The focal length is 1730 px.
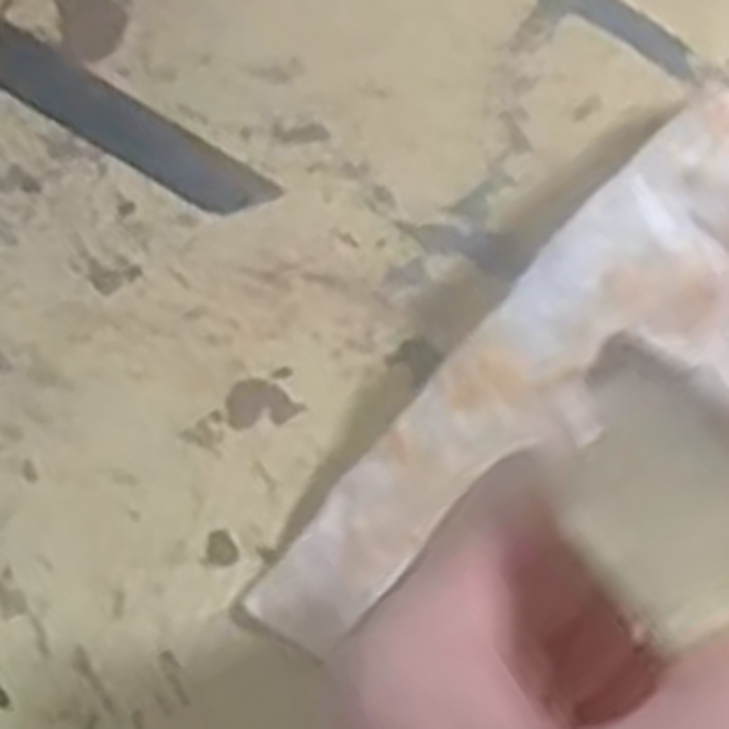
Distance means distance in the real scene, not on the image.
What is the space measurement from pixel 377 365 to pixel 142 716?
4.03 inches

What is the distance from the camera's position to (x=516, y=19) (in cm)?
47.9

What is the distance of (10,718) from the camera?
38.1 centimetres

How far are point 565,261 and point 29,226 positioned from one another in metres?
0.14

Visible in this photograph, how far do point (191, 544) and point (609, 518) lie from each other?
0.560ft

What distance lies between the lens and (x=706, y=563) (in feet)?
0.78

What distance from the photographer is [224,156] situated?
0.45 metres

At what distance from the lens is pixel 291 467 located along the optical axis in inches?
16.24

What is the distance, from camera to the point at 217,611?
0.39 m

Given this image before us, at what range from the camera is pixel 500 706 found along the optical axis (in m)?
0.25

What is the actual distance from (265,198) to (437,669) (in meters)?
0.21

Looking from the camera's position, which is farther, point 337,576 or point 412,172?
point 412,172

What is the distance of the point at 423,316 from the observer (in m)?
0.43

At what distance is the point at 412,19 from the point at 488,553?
0.24 m

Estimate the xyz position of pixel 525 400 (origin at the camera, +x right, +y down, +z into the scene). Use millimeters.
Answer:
(36, 8, 385)

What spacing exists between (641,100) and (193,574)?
7.08 inches

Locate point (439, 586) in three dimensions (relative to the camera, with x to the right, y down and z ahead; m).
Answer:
(0.011, 0.033, 0.262)

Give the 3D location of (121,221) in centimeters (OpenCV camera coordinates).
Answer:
(-6.2, -3.6, 43.9)

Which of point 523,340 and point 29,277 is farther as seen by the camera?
point 29,277

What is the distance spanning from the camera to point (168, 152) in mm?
449

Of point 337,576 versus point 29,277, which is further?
point 29,277
